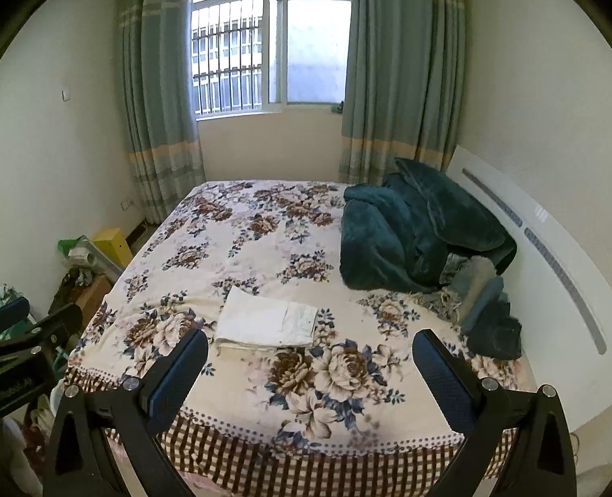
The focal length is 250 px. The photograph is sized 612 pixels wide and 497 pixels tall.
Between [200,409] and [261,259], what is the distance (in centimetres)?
66.0

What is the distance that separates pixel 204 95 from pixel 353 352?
7.215 ft

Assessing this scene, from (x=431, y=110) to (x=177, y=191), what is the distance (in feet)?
7.069

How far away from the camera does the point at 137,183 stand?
1.930m

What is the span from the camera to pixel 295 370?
661 millimetres

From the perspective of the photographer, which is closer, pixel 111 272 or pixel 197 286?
pixel 197 286

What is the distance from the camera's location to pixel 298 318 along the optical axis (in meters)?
0.809

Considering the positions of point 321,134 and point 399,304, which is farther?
point 321,134

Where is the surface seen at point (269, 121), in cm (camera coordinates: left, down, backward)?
(27.8, -96.3, -167.1)

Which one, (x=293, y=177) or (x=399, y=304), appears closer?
(x=399, y=304)

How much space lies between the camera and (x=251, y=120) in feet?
5.495

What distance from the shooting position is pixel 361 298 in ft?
2.908

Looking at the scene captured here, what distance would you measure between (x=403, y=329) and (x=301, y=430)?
48.1 cm

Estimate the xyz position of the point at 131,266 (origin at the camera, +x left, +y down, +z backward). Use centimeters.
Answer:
(89.7, 8.0, -102.4)

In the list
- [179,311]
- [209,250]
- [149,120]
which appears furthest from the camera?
[149,120]

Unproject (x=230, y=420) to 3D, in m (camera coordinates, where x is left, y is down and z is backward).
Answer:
(0.209, 0.459, -0.519)

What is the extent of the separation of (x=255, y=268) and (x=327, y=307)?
13.84 inches

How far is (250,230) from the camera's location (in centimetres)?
120.9

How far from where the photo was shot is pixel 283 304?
0.859 meters

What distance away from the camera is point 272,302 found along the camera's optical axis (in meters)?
0.861

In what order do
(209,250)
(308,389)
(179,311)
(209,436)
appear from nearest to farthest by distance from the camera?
(209,436), (308,389), (179,311), (209,250)

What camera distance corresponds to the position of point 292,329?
77.4 centimetres

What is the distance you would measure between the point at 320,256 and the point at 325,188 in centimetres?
70.7
